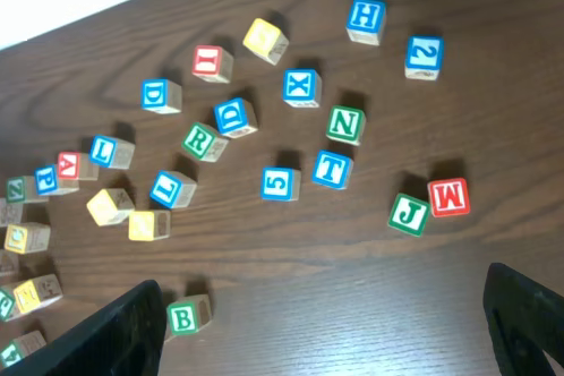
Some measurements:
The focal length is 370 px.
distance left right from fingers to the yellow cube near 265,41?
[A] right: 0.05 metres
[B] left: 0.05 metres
B
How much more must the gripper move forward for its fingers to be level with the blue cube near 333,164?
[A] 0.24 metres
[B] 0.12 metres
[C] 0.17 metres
A
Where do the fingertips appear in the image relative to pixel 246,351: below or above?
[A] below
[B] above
B
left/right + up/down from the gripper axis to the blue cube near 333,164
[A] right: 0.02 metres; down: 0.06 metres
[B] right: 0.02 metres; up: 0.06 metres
A
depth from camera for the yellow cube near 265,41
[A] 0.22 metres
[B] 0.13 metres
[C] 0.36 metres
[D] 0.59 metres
C
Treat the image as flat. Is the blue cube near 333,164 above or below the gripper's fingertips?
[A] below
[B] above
B
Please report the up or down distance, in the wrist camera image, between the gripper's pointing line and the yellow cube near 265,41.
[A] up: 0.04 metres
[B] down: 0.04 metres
A
